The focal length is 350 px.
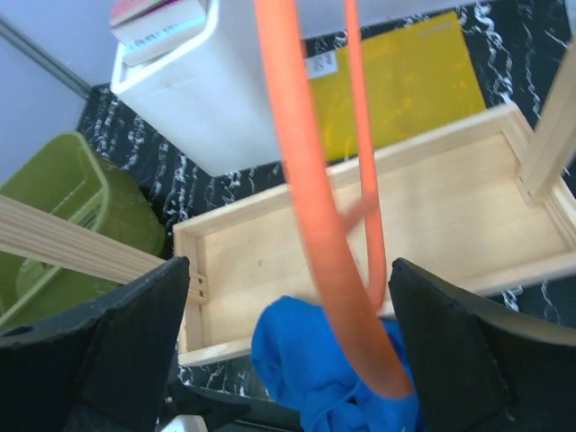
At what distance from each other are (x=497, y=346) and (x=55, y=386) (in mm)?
87

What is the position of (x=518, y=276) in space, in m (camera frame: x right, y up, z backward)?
(0.269, -0.067, -0.412)

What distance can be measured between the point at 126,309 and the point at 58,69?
3.531 feet

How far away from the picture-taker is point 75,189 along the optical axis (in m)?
0.74

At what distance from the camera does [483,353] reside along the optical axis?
0.245ft

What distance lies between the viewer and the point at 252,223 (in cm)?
62.4

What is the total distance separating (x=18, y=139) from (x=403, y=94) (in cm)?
87.3

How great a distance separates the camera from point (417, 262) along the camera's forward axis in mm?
502

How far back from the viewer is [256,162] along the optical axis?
664 mm

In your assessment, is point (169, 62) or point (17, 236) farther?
point (169, 62)

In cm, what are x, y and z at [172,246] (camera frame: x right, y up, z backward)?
(-22.9, -5.0, -67.5)

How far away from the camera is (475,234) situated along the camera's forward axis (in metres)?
0.49

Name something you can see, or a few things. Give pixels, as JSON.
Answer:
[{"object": "hanger", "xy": [283, 54]}]

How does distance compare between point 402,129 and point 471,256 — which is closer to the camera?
point 471,256

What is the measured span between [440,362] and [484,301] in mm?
21

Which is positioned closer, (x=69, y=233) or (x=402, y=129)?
(x=69, y=233)

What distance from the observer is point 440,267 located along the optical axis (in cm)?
48.8

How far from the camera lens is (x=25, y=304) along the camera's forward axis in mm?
534
